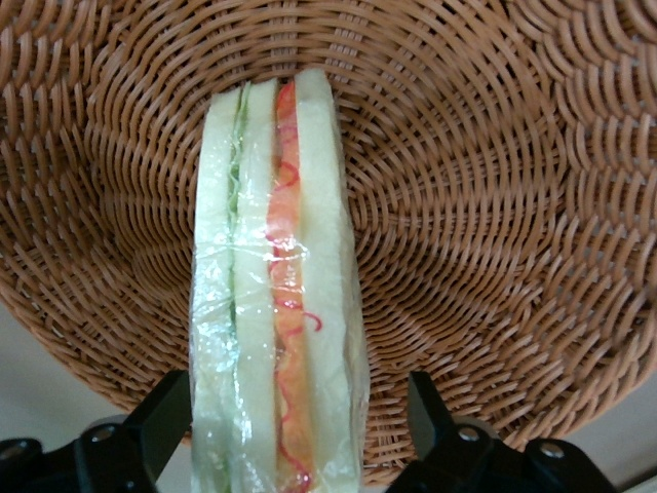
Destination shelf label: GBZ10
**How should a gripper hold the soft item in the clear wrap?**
Gently, without squeezing hard

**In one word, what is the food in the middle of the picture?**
Sandwich

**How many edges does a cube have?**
Twelve edges

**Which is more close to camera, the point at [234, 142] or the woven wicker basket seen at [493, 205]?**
The point at [234, 142]

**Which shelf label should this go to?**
Shelf GBZ10

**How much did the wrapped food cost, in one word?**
Unknown

